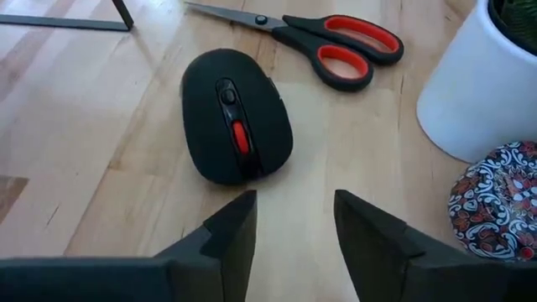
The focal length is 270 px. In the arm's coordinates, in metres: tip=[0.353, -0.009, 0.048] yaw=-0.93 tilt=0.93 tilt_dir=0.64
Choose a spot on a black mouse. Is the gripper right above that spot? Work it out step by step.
Black mouse: at (237, 116)
Where the gripper would land: (290, 236)
Error right in the picture: about -0.030 m
Error up in the picture: about 0.056 m
Picture right, in the arm's axes = (cos(yaw), sin(yaw)) = (cos(-0.93), sin(-0.93)) = (0.598, -0.802)
Picture up, in the arm's axes = (-sin(yaw), cos(yaw)) = (0.802, 0.598)
Move = error right * picture right + error up * picture up = -0.030 * (0.598, -0.802) + 0.056 * (0.802, 0.598) = (0.027, 0.058) m
Goal = tip + move = (0.353, -0.009) + (0.027, 0.058) = (0.380, 0.049) m
Length of the move = sqrt(0.027^2 + 0.058^2) = 0.064 m
Lined up (within 0.02 m)? 0.064 >= 0.02, so no
